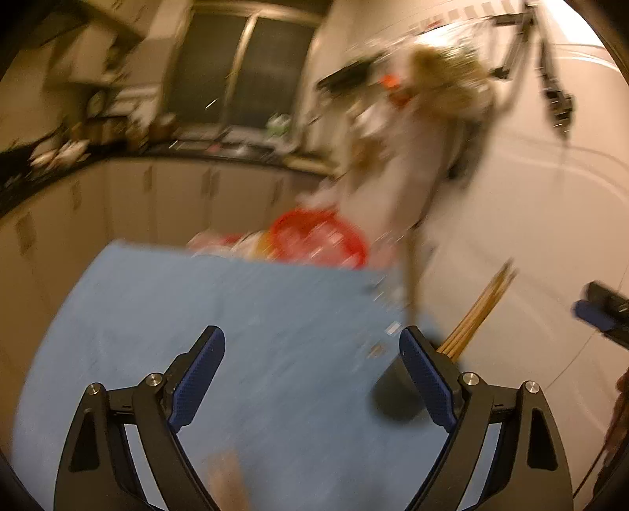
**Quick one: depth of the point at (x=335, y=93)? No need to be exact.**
Roughly 1358 millimetres

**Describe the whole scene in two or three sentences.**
A two-jawed gripper is open above a table with a blue covering in a kitchen. On the table are a dark container of thin wooden sticks, a red basket and some plastic bags. Behind it are pale cabinets with a dark countertop beneath a window, and bags and other items hang on the white wall to the right.

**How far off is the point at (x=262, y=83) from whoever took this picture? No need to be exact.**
Roughly 1458 millimetres

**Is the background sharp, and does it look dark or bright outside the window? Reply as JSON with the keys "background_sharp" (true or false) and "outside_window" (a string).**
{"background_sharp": false, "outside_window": "dark"}

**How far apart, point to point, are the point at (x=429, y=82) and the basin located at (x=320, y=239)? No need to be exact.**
Roughly 550 millimetres

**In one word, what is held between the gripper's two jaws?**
Nothing

